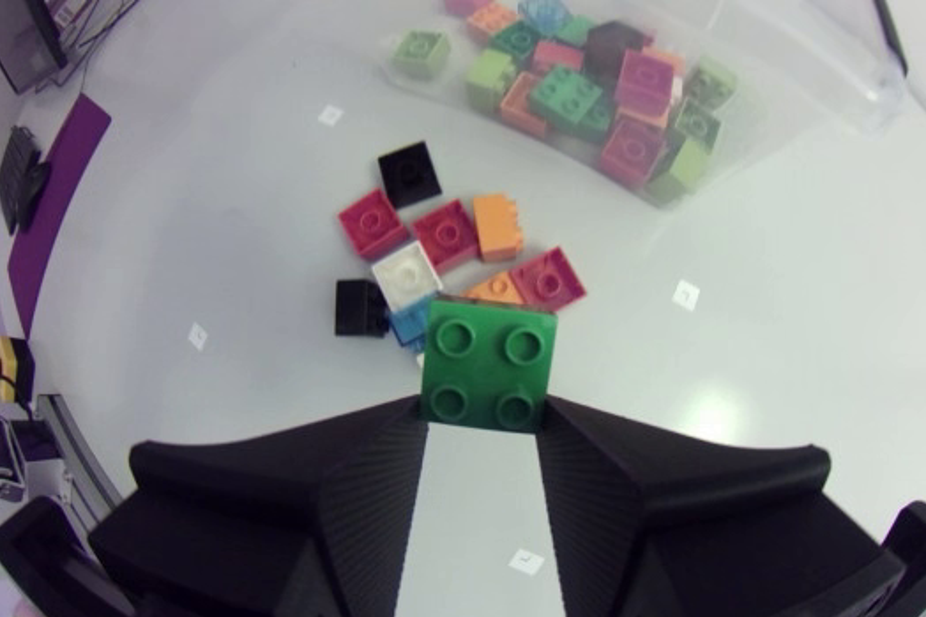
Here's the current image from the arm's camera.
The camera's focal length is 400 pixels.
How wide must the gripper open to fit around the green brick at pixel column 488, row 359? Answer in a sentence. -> I'd say 1.1 in.
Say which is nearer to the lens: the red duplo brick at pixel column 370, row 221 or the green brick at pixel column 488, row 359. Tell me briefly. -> The green brick, it seems.
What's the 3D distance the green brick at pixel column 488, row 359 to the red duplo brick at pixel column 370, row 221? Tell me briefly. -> Around 6.7 in, point to point.
